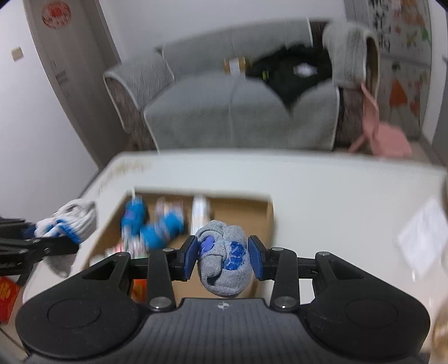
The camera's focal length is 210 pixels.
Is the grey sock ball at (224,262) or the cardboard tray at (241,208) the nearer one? The grey sock ball
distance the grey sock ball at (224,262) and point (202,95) ~99.8 centimetres
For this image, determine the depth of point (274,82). ~88.8 centimetres
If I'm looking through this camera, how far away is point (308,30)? ~89.7 centimetres
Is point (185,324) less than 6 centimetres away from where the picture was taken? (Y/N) Y
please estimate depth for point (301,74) ~84.9 centimetres
